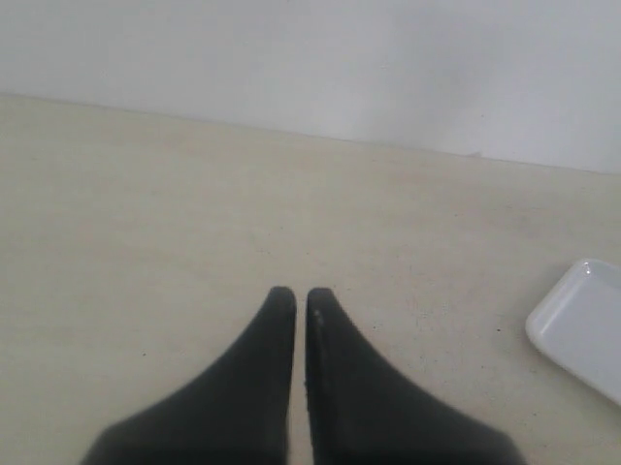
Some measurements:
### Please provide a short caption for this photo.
Dark gripper fingers extend over a mostly bare, pale tabletop with a white object at the right edge.

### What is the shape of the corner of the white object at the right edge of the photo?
Rounded

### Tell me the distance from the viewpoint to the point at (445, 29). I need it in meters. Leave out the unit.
0.590

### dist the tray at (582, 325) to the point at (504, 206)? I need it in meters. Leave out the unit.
0.194

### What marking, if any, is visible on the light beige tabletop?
A few small dark specks

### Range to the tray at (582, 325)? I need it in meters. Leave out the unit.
0.426

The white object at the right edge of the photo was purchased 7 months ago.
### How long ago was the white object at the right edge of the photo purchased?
It was purchased 7 months ago.

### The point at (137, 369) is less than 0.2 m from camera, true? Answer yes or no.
No

